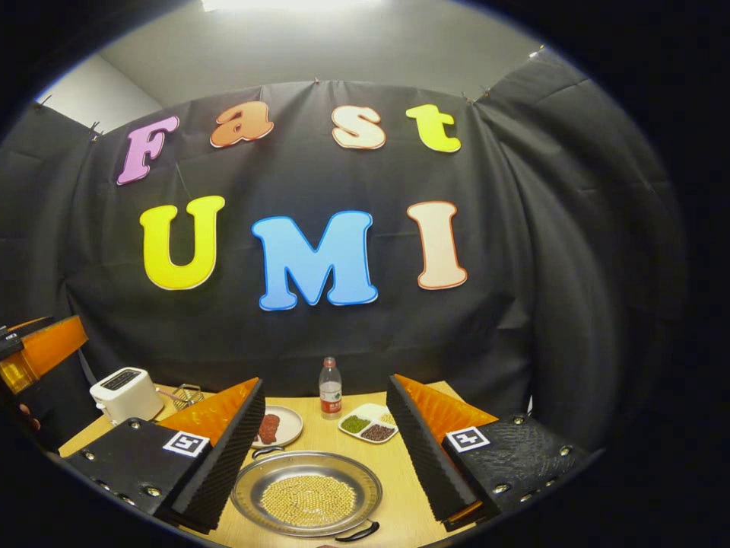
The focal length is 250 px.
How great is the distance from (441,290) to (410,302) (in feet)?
0.360

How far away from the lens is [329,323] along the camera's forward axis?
678mm

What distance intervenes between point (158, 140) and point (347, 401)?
4.078 ft

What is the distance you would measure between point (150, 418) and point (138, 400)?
8.5cm

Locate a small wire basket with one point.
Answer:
(185,395)

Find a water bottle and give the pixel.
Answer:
(330, 388)

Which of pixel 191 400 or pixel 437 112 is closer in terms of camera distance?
pixel 191 400

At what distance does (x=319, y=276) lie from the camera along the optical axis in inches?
26.16

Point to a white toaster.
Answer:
[125,393]

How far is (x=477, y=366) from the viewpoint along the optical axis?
72.8 cm

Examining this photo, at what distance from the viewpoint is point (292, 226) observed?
0.644 meters

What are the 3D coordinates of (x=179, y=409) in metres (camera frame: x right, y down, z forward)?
(-0.515, 0.455, 0.443)

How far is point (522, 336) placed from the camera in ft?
2.216

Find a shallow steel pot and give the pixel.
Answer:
(308, 495)

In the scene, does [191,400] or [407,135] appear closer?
[191,400]

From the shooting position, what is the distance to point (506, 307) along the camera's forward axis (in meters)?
0.718

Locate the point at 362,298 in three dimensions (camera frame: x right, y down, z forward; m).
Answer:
(-0.006, 0.080, 0.690)

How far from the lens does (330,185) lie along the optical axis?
2.181 feet

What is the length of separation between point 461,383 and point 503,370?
165 millimetres

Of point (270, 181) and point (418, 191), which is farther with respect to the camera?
point (418, 191)

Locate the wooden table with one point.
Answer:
[400, 479]

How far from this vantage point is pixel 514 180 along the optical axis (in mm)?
720
